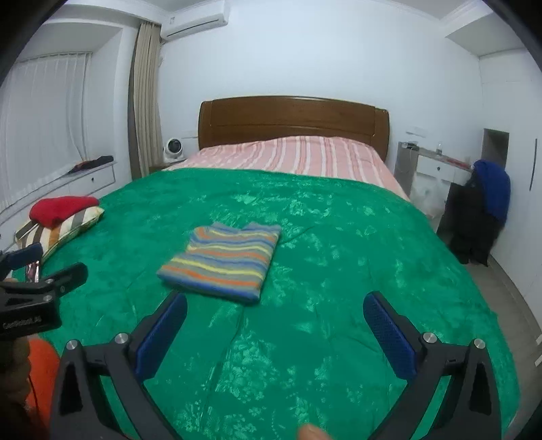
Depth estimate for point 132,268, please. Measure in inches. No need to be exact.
16 inches
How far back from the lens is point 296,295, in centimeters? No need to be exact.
37 centimeters
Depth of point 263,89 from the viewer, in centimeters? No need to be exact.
175 centimeters
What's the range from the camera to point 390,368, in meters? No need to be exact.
0.23 meters
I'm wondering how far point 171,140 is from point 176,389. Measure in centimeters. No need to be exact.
243 centimeters
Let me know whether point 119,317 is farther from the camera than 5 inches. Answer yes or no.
Yes
